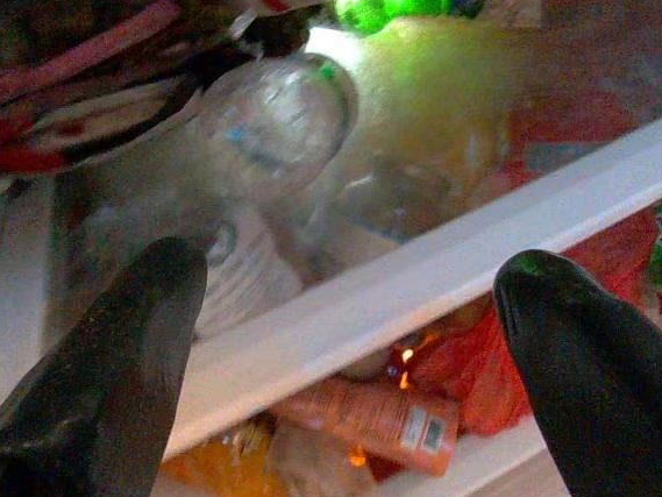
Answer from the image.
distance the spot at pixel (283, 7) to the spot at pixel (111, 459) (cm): 29
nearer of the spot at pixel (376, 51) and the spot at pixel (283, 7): spot at pixel (283, 7)
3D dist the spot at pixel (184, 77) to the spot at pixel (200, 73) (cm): 1
